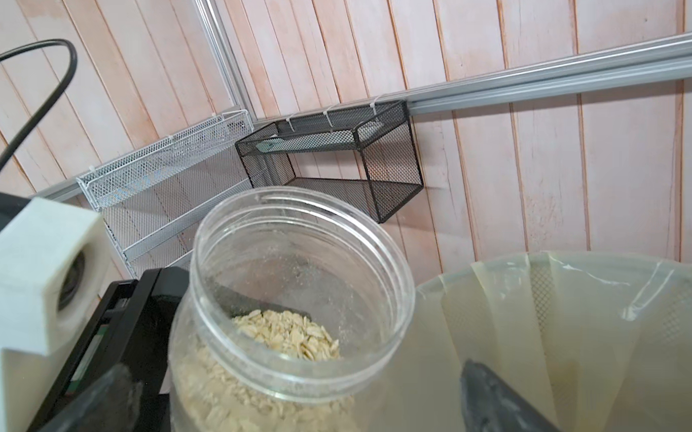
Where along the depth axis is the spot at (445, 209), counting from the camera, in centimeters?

About 59.6 cm from the camera.

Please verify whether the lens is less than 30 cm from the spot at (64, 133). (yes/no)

No.

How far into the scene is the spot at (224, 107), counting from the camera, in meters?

About 0.761 m.

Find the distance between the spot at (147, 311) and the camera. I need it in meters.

Somewhere near 0.149 m.

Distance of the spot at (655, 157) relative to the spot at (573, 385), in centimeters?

Looks like 26.3 cm.

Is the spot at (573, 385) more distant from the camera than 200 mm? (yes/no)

Yes.

